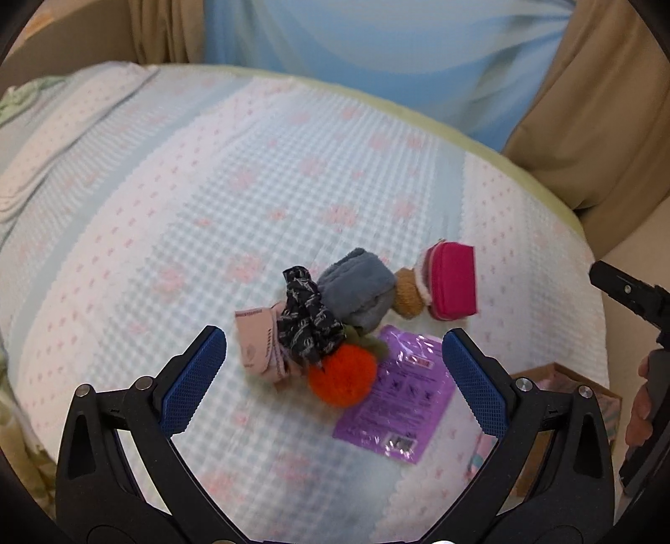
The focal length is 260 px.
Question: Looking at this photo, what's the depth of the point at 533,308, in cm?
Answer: 37.7 cm

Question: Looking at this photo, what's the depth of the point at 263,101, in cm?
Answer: 50.0 cm

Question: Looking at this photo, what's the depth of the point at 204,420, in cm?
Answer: 22.5 cm

